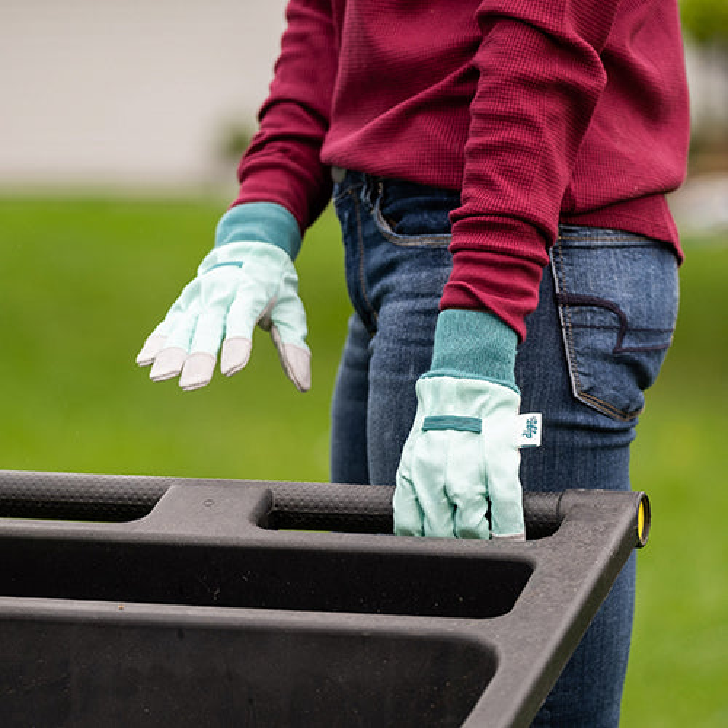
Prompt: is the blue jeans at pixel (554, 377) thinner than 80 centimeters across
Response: Yes

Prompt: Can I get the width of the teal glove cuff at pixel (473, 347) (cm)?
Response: 7 centimeters

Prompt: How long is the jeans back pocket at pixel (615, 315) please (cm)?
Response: 17 centimeters

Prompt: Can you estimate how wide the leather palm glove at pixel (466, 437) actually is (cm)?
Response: 10 centimeters

